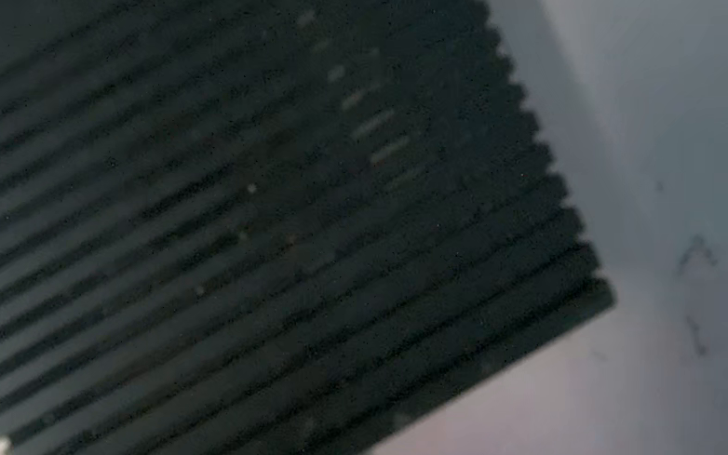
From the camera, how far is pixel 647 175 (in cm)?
10.8

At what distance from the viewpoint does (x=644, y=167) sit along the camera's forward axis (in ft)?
0.354

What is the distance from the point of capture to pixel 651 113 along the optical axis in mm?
108

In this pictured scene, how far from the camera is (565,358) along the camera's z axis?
0.345ft

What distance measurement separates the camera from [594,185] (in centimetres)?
10.6

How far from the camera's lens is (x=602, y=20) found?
0.105 meters

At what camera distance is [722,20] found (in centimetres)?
11.1
